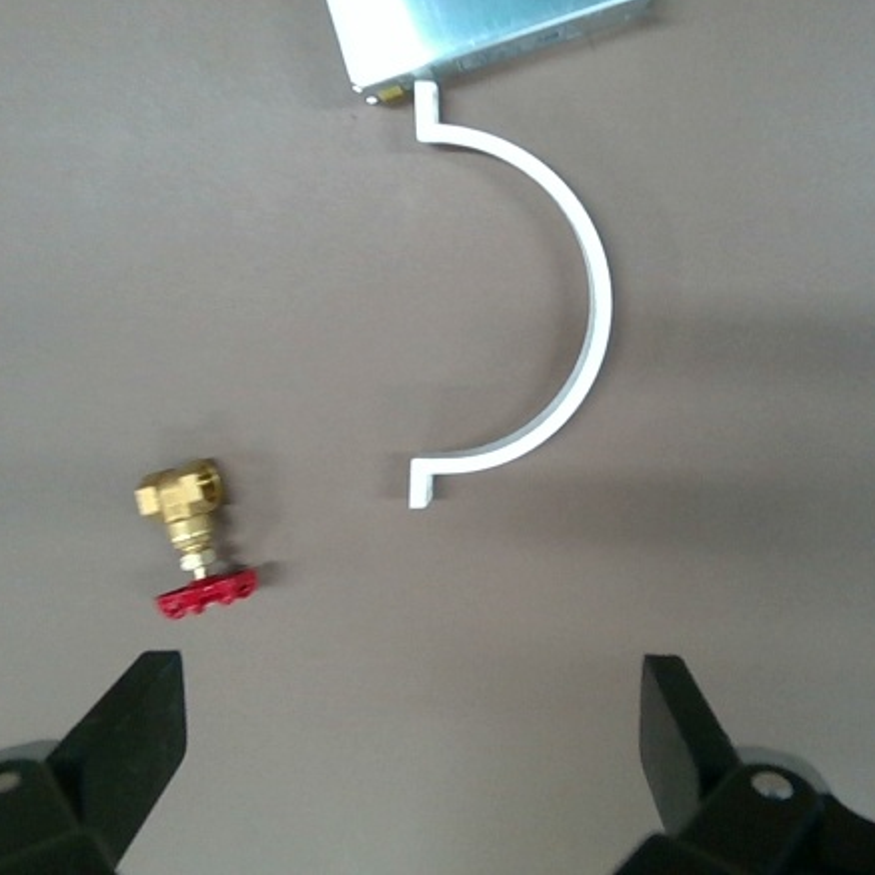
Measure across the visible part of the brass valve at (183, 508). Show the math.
Physical size ≈ 5.6 cm
Endpoints: (172, 469), (204, 575)
Size in the image = √((204 − 172)² + (575 − 469)²) = 111 px
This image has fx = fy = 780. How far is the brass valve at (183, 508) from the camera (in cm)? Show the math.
Depth = focal length × physical size / size in the image = 780 × 5.6 / 111 = 39.4 cm
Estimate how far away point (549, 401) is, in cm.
38.9
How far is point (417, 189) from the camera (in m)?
0.371
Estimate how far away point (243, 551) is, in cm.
41.7
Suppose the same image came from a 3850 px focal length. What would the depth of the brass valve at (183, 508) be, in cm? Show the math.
Depth = focal length × physical size / size in the image = 3850 × 5.6 / 111 = 194.2 cm
